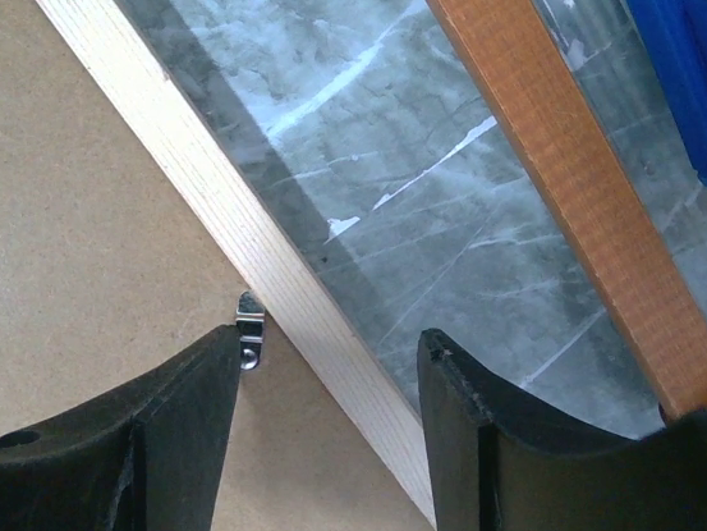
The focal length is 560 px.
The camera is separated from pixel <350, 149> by 15.9 cm.
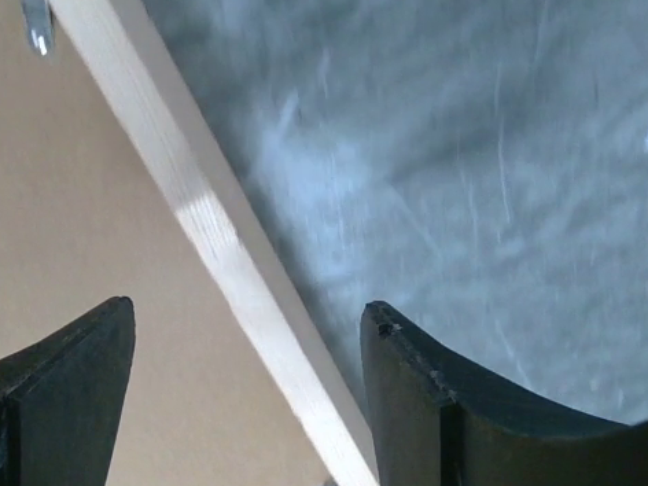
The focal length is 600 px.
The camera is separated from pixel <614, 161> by 17.6 cm.
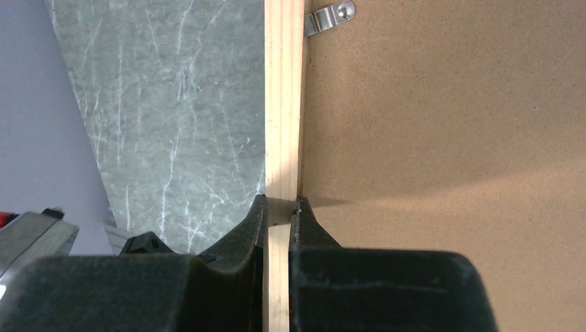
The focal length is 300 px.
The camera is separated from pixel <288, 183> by 13.3 cm.
